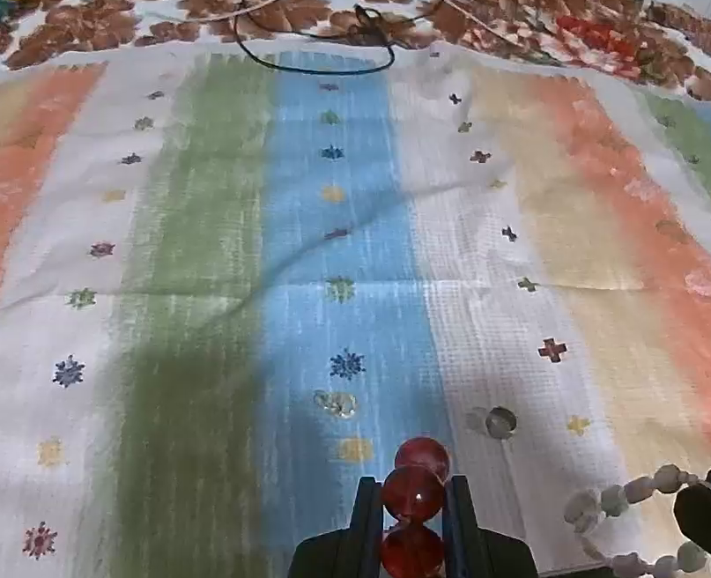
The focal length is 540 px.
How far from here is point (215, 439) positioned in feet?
0.969

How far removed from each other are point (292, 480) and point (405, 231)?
21.5 cm

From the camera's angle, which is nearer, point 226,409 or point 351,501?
point 351,501

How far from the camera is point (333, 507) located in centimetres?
27.6

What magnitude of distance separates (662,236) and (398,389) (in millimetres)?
321

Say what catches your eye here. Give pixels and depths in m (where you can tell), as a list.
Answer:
- striped cloth [191, 277]: 0.377 m
- ring [499, 422]
- pale gold trinket [336, 404]: 0.320 m
- white bead bracelet [623, 528]
- flowered bedsheet [535, 12]: 0.751 m

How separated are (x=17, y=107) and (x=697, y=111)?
930 mm

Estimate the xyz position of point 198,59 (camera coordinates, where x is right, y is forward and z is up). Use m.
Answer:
(-0.193, 0.600, 0.282)

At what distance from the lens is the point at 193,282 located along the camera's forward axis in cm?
37.3

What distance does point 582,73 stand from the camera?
0.687 metres

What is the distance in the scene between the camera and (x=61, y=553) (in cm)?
23.4

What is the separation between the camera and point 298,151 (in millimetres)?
486

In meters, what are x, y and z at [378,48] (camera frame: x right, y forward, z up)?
(0.023, 0.656, 0.314)

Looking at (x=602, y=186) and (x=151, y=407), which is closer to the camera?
(x=151, y=407)

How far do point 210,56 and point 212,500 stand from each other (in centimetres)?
53.2

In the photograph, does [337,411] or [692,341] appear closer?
[337,411]

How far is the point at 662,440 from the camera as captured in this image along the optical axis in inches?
12.34

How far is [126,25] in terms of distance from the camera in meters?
0.650
